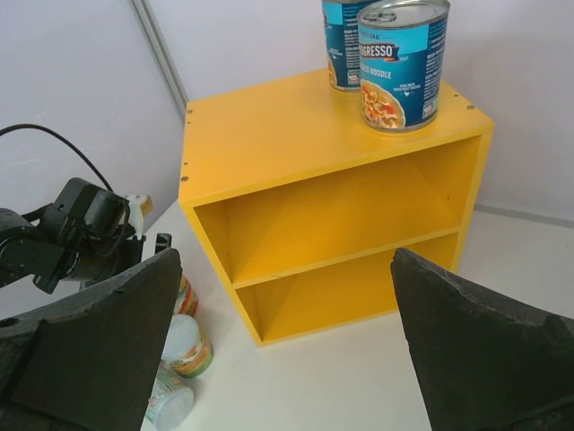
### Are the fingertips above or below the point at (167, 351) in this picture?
In the picture, the fingertips are above the point at (167, 351).

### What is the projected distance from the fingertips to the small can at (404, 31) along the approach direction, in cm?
Still 24.2 centimetres.

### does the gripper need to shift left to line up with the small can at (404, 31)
nope

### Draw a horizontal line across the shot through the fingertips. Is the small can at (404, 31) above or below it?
The small can at (404, 31) appears above the fingertips in the shot.

